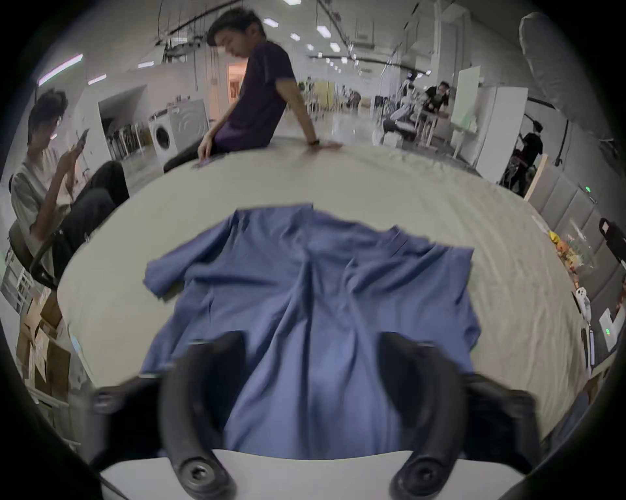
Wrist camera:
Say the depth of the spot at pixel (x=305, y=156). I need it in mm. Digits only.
613

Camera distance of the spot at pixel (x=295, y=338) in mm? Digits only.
193

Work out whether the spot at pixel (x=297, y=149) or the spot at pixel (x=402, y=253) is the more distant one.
spot at pixel (x=297, y=149)

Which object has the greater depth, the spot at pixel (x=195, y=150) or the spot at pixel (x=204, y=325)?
spot at pixel (x=195, y=150)

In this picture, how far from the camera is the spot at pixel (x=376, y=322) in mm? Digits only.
209

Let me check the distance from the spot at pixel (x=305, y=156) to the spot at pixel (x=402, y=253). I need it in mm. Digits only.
514

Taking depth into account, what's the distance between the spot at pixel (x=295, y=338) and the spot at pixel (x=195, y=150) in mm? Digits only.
924

